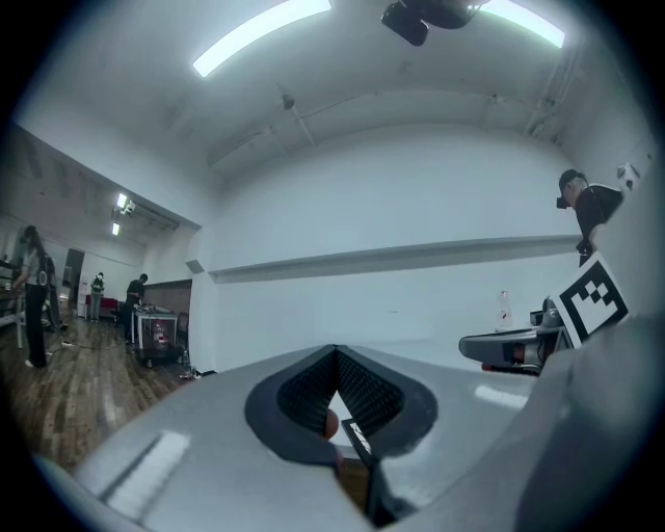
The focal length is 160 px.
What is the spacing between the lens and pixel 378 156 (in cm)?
129.7

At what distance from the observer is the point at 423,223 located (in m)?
1.049

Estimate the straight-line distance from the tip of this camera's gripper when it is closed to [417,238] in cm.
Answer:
113.2

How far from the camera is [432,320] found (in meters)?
1.012

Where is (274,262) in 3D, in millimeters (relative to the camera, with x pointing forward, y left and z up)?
(1419, 558, 40)

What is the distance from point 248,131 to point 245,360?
9.006ft

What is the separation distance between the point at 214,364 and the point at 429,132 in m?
3.787

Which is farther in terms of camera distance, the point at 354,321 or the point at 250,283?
the point at 250,283

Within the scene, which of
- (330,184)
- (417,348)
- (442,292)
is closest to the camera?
(417,348)

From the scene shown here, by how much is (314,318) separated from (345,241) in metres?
0.700

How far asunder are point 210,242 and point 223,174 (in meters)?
1.112

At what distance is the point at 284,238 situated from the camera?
4.646 ft

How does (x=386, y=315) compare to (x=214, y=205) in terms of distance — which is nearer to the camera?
(x=386, y=315)

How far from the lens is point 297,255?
1327 millimetres

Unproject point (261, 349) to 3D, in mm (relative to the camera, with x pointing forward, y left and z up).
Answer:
(1418, 749, -854)

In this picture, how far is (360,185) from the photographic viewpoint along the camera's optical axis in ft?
4.223

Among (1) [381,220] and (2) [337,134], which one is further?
(2) [337,134]

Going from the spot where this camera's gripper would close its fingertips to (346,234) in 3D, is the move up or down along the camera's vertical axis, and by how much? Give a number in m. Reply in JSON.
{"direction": "up", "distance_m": 0.310}

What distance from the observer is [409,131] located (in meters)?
1.256

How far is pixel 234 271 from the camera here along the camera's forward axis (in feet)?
5.625

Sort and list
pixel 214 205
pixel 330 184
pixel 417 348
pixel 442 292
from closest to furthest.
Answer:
pixel 417 348 → pixel 442 292 → pixel 330 184 → pixel 214 205

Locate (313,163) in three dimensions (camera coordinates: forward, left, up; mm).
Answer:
(1532, 230, 1131)

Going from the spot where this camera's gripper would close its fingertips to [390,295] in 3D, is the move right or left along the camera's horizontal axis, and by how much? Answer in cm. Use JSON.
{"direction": "right", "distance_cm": 42.0}

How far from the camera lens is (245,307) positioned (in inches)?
62.61

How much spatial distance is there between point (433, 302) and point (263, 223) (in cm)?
173.6

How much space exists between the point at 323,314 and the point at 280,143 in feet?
6.615

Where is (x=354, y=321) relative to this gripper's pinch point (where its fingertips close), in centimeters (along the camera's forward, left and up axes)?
(108.7, -15.4, -38.2)
